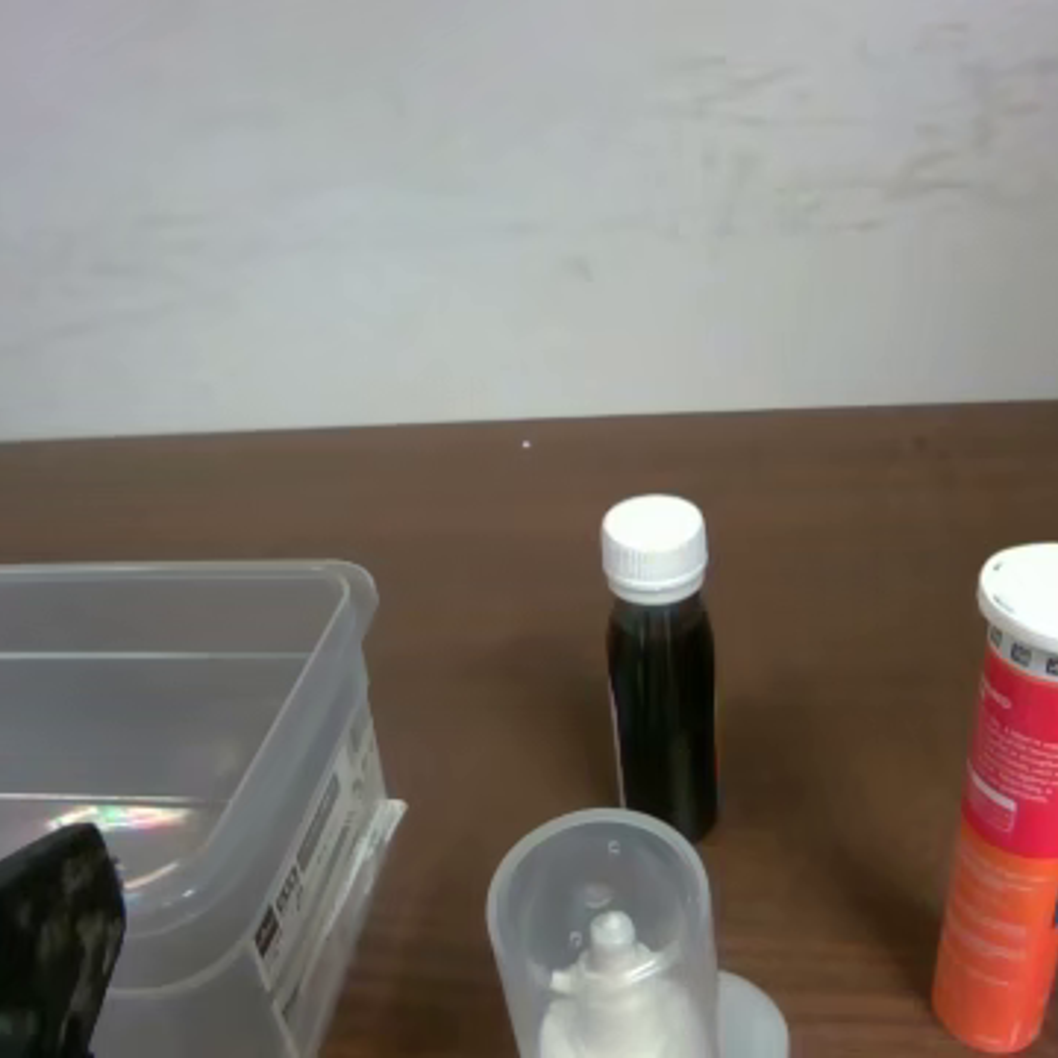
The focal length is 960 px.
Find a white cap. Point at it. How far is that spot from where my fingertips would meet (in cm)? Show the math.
Where the fingertips would meet: at (574, 875), depth ≈ 9.5 cm
White cap: at (653, 539), depth ≈ 26.7 cm
Forward = object depth − fingertip depth = 26.7 − 9.5 = 17.2 cm
Right of the fingertips ≈ 2.2 cm
Down from the fingertips ≈ -3.1 cm
Total distance = √(forward² + right² + down²) = √(17.2² + 2.2² + (-3.1)²) = 17.6 cm
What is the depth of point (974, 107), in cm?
50.3
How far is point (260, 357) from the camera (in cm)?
63.2
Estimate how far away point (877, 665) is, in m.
0.38
